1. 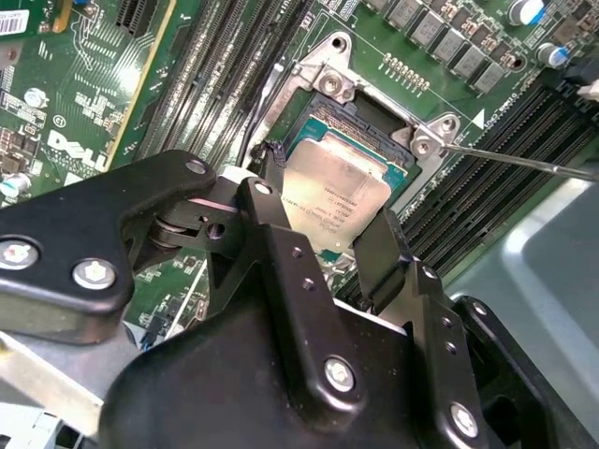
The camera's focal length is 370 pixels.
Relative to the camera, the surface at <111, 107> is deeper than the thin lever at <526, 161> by 38 mm.
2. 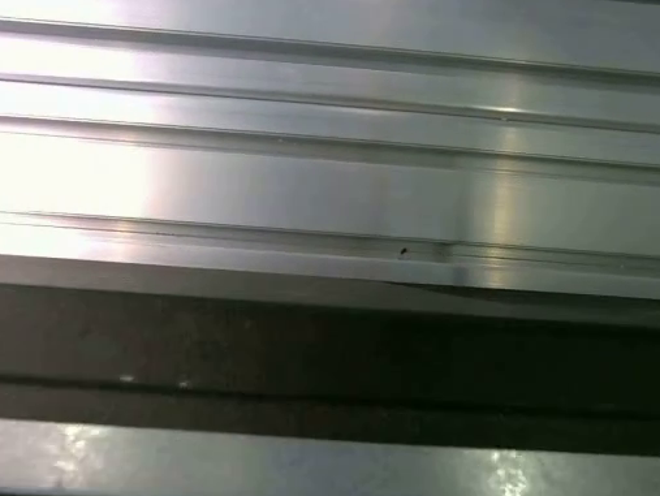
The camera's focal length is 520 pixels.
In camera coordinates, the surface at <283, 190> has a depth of 223 mm.
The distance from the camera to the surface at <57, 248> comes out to 219 mm.
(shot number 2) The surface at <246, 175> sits 222 mm from the camera.
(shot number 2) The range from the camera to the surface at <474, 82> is 216 mm.
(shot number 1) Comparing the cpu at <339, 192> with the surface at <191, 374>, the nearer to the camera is the surface at <191, 374>.
